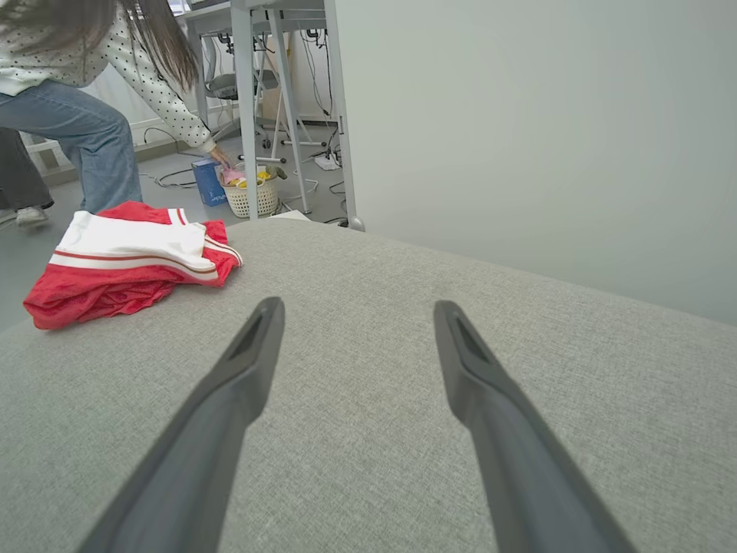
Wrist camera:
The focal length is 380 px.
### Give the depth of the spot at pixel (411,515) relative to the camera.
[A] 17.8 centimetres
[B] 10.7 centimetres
[A]

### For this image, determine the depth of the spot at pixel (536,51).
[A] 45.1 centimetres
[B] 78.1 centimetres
[A]

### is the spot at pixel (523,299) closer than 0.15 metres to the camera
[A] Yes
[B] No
[B]

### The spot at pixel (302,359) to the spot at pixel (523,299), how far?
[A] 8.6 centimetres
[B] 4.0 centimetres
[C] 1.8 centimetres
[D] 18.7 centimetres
[D]

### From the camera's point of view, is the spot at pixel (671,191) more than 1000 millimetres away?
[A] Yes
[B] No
[B]

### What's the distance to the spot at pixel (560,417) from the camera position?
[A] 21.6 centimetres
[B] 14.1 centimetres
[A]

